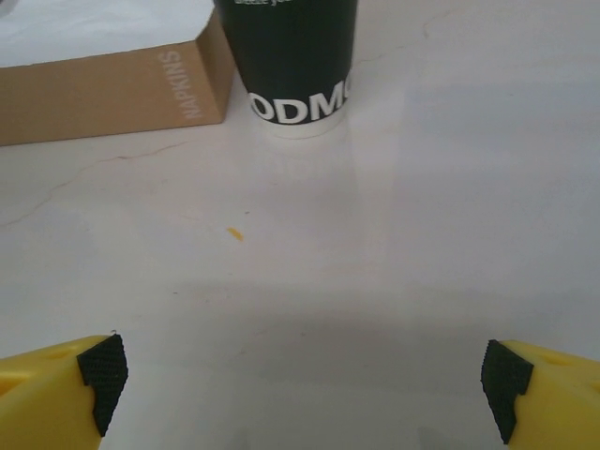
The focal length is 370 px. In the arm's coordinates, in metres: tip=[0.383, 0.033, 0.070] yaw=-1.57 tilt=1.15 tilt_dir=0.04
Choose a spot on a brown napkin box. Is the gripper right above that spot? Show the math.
Brown napkin box: at (103, 89)
Going straight down, the gripper lands at: (317, 408)
Gap right in the picture ≈ -0.130 m
Gap up in the picture ≈ 0.181 m
Picture right, in the arm's axes = (cos(yaw), sin(yaw)) = (cos(-1.57), sin(-1.57)) = (0.001, -1.000)
Picture up, in the arm's axes = (-sin(yaw), cos(yaw)) = (1.000, 0.001)
Move = gap right × picture right + gap up × picture up = -0.130 × (0.001, -1.000) + 0.181 × (1.000, 0.001) = (0.181, 0.130) m
New position = tip + move = (0.383, 0.033) + (0.181, 0.130) = (0.564, 0.163) m
Length of the move = √(0.181² + 0.130²) = 0.223 m
Lined up (within 0.02 m)? 0.223 ≥ 0.02, so no
